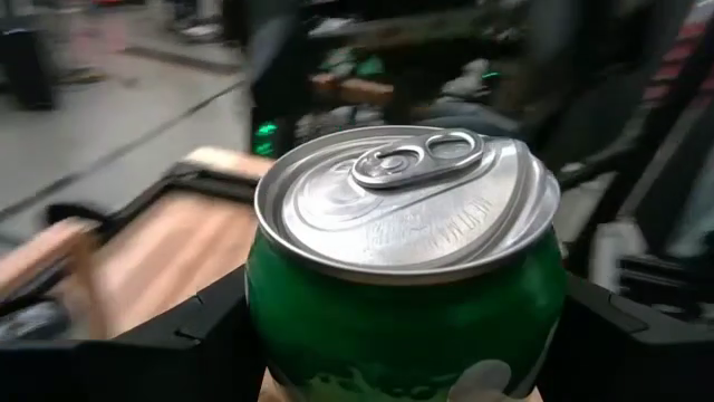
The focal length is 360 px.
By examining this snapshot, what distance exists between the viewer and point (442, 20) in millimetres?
163

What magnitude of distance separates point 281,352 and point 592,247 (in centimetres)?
67.7

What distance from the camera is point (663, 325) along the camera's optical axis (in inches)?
2.40

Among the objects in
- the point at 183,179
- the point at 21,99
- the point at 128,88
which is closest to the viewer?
the point at 183,179

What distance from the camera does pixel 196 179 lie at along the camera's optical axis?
2.175 feet

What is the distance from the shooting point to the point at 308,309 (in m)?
0.06

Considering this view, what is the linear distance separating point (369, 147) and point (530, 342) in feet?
0.16

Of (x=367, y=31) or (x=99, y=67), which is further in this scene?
(x=99, y=67)

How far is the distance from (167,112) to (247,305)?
137.30 inches

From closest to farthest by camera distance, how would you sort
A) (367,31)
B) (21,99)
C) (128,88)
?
(367,31)
(21,99)
(128,88)

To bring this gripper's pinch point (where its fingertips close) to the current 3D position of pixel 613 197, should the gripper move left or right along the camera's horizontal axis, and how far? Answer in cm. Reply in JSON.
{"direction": "right", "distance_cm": 38.9}

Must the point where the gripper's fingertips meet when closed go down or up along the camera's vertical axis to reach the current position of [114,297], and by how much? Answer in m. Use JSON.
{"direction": "down", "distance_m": 0.094}

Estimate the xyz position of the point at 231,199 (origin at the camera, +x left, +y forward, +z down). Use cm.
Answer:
(22.8, 64.5, -0.8)

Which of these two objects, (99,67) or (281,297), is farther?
(99,67)

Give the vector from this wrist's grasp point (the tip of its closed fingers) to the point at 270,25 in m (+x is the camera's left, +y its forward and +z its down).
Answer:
(0.048, 0.042, -0.095)

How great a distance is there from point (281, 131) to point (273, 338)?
184.3 centimetres

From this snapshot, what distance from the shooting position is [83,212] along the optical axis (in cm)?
48.5

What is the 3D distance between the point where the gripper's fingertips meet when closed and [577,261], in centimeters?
64.0

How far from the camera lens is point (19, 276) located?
0.25 metres

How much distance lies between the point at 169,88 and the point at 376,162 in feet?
13.40

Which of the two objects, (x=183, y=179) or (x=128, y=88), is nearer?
(x=183, y=179)

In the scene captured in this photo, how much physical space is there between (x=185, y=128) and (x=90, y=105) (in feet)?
2.80

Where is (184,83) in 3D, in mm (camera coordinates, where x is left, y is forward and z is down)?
(1811, 3725, -1251)

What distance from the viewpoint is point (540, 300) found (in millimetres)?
64

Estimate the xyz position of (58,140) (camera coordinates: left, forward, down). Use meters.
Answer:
(2.012, 2.392, -0.426)

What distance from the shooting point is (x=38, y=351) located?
0.04m

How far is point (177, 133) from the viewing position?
9.067ft
